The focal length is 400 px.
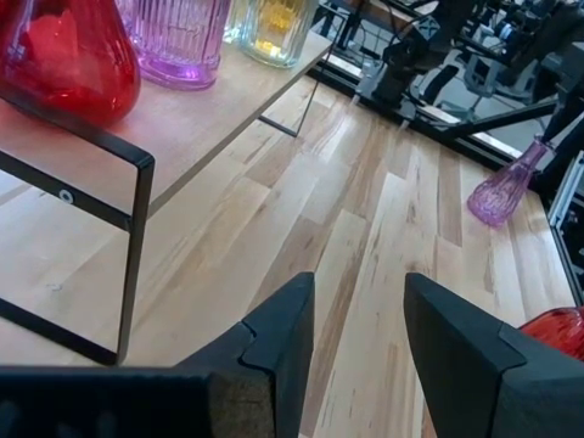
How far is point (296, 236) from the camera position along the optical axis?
1.434 ft

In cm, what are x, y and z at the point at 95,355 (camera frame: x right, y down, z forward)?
(-13.5, 9.5, 28.4)

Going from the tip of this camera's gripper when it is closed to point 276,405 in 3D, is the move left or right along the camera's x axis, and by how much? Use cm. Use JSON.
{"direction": "left", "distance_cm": 2.3}

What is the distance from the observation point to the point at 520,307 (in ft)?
1.557

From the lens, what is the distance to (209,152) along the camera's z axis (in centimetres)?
25.6

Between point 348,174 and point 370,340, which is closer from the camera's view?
point 370,340

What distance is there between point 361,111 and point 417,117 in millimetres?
116

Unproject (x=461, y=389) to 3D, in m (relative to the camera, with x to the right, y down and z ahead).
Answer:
(0.031, 0.031, 0.069)

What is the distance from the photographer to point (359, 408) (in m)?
0.316

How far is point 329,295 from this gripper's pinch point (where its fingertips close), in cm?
29.0

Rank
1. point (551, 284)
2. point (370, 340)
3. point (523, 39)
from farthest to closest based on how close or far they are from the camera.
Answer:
1. point (523, 39)
2. point (551, 284)
3. point (370, 340)

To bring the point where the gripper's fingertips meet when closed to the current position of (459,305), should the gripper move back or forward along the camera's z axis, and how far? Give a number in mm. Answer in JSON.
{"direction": "back", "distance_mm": 28}

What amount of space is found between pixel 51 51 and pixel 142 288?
0.191 m

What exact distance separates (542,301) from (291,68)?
1.433 feet

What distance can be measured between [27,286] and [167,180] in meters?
0.169

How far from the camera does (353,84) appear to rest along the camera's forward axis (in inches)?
30.57

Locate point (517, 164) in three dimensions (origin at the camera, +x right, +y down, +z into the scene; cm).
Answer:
(33.9, -8.2, 56.2)

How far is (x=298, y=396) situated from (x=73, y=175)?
173 mm

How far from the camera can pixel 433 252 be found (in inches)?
19.61

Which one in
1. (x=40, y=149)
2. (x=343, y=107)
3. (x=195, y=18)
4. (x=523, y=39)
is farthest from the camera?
(x=523, y=39)

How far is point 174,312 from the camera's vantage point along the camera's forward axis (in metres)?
0.328

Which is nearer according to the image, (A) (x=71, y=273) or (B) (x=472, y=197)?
(A) (x=71, y=273)

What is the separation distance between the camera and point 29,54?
0.209 metres

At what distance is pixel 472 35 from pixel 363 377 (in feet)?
7.694

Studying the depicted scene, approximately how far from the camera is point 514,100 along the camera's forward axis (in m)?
2.750

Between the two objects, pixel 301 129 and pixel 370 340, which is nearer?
pixel 370 340

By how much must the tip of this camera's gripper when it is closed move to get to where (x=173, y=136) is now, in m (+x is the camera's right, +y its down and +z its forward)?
(-0.093, -0.071, 0.143)
